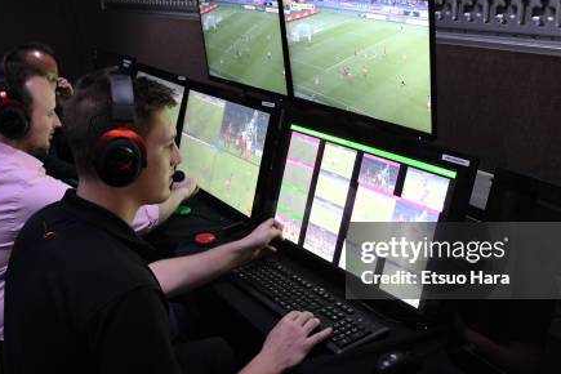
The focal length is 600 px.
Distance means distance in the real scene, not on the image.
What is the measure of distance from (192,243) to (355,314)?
2.05 feet

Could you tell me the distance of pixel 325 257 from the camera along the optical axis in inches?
60.3

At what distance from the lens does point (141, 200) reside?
127 centimetres

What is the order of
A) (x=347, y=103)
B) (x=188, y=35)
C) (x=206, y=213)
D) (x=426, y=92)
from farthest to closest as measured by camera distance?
(x=188, y=35)
(x=206, y=213)
(x=347, y=103)
(x=426, y=92)

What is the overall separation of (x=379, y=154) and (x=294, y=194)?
0.33m

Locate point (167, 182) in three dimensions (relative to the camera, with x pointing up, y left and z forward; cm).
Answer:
(1, 25, 131)

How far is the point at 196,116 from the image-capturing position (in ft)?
6.94

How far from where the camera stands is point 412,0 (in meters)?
1.32

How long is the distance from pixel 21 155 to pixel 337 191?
0.99m

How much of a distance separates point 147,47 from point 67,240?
8.57 feet

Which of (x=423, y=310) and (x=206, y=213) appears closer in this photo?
(x=423, y=310)

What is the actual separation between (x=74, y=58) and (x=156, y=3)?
95 centimetres

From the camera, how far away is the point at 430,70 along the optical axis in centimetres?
135

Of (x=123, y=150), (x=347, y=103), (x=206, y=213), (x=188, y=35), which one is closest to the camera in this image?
(x=123, y=150)

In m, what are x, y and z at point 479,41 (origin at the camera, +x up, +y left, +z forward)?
(0.38, -0.52, 1.57)

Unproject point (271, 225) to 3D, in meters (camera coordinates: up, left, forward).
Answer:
(-0.10, 0.02, 1.66)

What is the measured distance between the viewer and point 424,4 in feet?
4.24

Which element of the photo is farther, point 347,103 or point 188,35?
point 188,35

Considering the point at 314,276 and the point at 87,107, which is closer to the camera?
the point at 87,107

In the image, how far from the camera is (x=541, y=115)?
4.85ft

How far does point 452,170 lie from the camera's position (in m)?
1.25

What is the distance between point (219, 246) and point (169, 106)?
1.58ft

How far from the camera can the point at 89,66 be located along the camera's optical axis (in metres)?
4.00
